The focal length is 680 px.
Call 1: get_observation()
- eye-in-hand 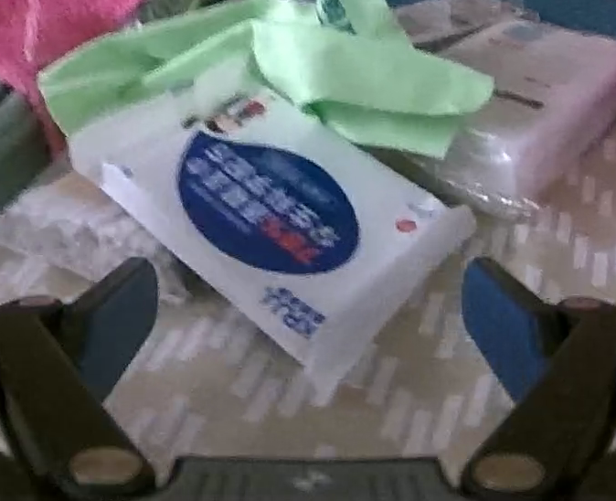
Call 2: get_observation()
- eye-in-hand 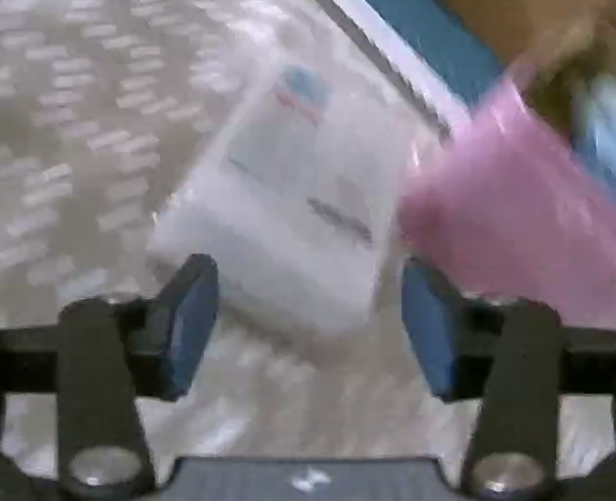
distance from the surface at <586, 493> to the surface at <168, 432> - 108 mm
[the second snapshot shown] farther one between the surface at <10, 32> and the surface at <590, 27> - the surface at <590, 27>
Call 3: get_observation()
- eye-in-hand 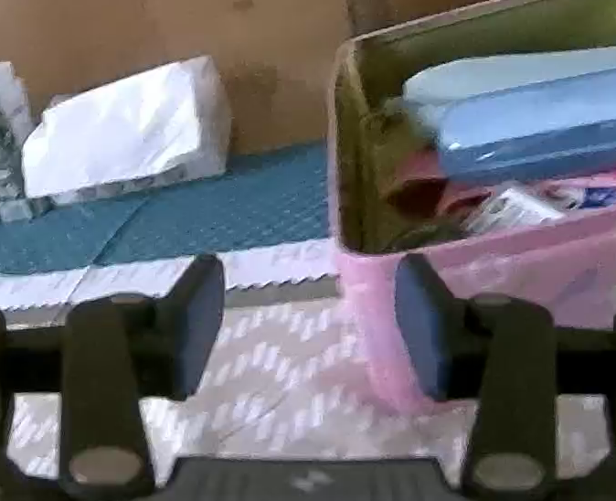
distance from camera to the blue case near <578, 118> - 286 mm
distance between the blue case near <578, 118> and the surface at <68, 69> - 451 mm
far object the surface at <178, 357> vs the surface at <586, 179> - the surface at <586, 179>
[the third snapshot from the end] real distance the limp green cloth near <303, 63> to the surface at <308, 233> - 51 mm
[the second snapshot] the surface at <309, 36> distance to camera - 289 mm
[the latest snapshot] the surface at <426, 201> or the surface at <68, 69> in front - the surface at <426, 201>
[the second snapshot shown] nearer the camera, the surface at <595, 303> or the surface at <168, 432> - the surface at <168, 432>
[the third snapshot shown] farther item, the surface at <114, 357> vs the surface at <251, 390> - the surface at <251, 390>
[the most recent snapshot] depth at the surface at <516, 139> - 296 mm
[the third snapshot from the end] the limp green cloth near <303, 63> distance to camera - 195 mm
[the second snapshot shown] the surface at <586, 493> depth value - 57 mm
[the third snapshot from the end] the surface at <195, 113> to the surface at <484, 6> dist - 185 mm
